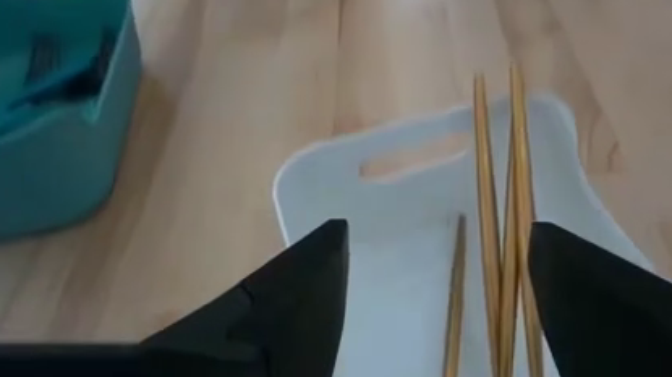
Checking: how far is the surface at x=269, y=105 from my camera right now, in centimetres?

37.9 centimetres

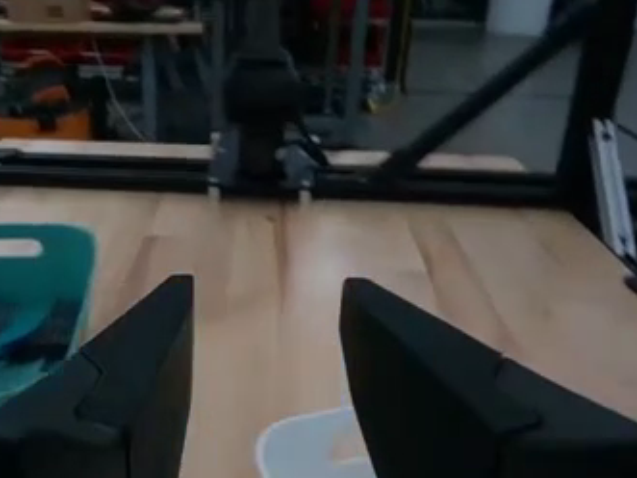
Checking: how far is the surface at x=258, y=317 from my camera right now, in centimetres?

51.8 centimetres

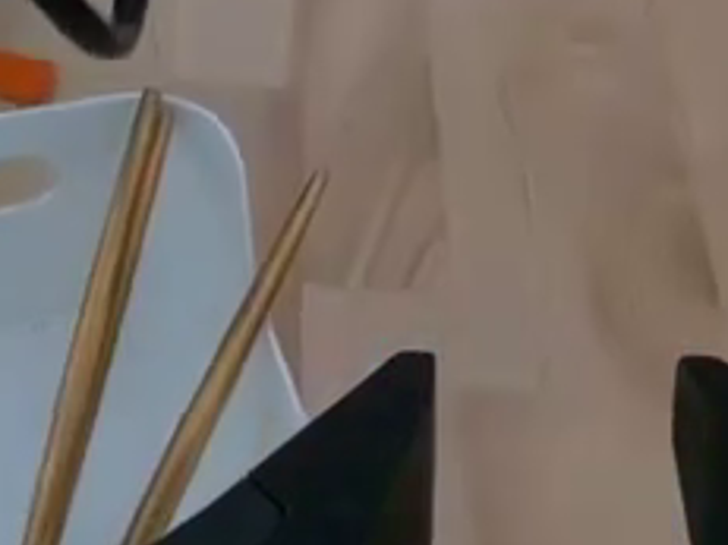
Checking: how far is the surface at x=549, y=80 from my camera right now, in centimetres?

38.1 centimetres

